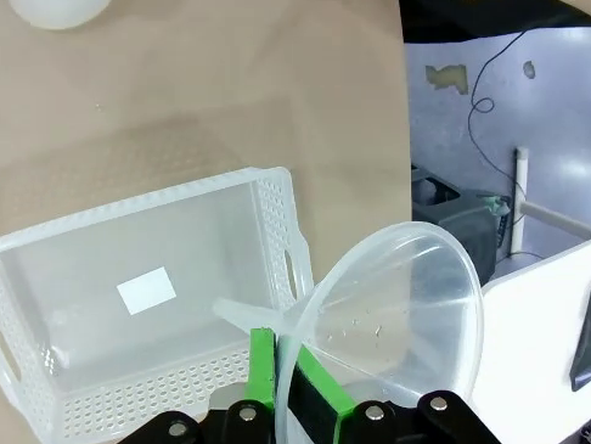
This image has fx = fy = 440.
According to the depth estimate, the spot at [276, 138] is 419 millimetres from the camera.
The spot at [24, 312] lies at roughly 366 millimetres from the camera.
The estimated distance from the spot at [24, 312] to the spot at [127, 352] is 115 millimetres.
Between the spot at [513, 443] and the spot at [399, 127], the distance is 757 millimetres.
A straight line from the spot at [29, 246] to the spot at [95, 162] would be 102 millimetres long.
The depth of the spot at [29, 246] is 355 millimetres.
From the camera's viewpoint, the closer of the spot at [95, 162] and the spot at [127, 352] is the spot at [95, 162].
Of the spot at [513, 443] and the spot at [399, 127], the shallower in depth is the spot at [399, 127].
